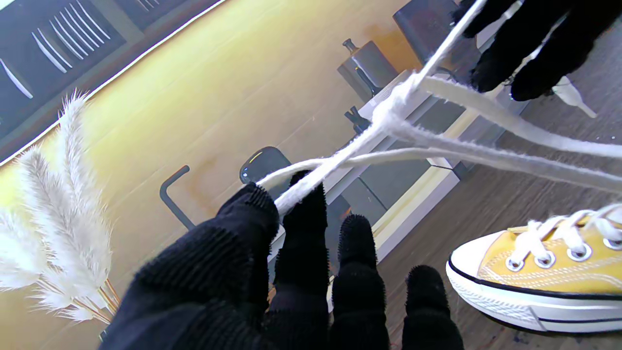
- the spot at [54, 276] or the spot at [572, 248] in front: The spot at [572, 248].
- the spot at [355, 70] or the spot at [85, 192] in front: The spot at [85, 192].
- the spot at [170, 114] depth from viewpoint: 44.8 cm.
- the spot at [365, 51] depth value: 50.8 cm.
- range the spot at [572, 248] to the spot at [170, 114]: 50.5 cm.
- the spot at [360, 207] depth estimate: 47.7 cm.
